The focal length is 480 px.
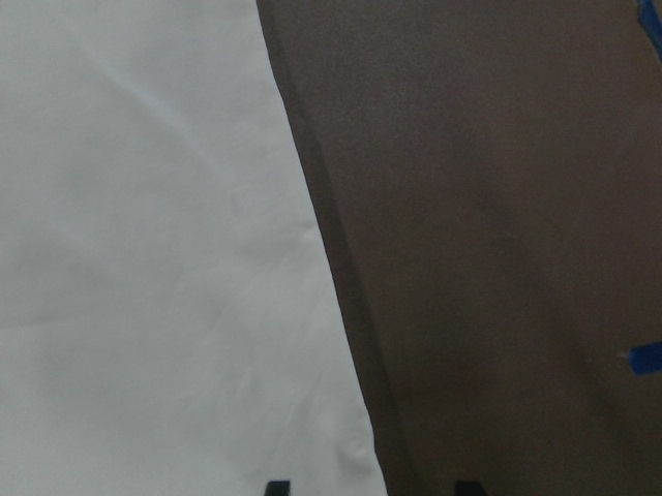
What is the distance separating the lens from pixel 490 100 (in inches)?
8.13

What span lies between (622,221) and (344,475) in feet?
0.480

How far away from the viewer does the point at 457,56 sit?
0.212m

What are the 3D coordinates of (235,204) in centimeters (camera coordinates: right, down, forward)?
(-3.9, -1.7, 19.3)

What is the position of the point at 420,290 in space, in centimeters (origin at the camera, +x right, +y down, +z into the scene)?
(3.4, 1.7, 18.7)

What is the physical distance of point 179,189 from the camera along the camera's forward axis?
196 millimetres

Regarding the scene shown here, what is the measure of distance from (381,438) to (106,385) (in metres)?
0.104

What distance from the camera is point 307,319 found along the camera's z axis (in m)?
0.179

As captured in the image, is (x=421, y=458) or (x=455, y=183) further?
(x=455, y=183)

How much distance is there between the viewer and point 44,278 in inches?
7.44

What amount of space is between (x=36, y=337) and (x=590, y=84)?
250 millimetres

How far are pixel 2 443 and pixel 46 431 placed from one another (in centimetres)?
1.6

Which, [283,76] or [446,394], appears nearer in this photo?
[446,394]

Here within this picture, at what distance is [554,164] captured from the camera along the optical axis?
0.652ft

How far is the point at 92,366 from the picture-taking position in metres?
0.180

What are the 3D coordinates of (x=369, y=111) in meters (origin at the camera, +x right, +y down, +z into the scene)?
(0.016, -0.059, 0.207)

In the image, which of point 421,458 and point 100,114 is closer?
point 421,458

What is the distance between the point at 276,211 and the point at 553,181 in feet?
0.375

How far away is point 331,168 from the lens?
20.0cm

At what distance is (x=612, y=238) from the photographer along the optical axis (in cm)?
19.1

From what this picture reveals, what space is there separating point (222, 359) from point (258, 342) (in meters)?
0.014
